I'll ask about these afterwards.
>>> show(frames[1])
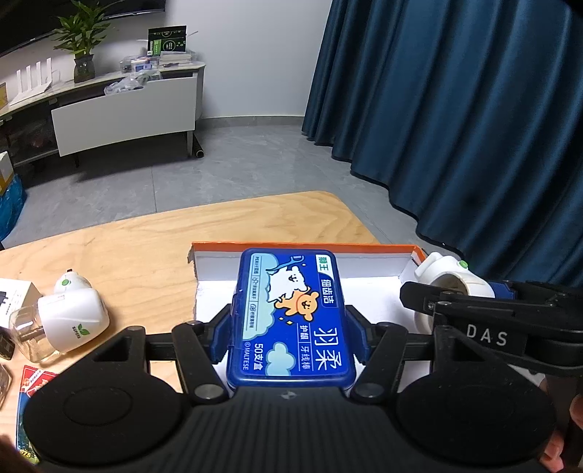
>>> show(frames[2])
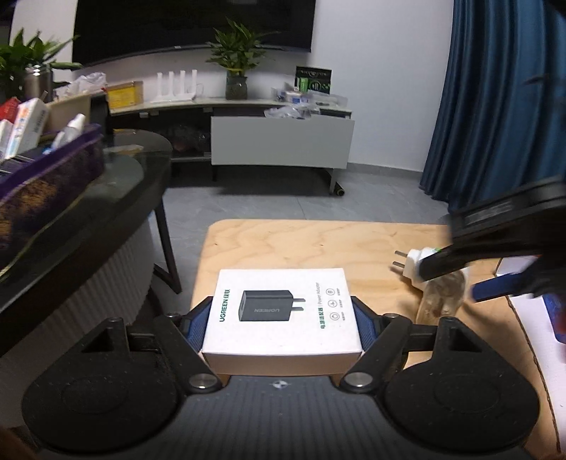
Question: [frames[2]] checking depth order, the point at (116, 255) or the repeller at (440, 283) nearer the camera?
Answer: the repeller at (440, 283)

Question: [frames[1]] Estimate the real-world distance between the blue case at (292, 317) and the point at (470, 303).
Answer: 8.5 cm

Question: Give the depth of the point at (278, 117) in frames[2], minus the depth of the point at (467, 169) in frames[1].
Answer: 22.4 cm

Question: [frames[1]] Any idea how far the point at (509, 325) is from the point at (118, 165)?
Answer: 137.7 cm

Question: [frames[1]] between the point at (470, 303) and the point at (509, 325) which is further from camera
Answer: the point at (470, 303)

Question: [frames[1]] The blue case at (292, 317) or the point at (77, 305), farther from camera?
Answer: the point at (77, 305)

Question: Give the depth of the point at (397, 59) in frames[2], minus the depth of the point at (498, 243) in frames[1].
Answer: 43.5 cm

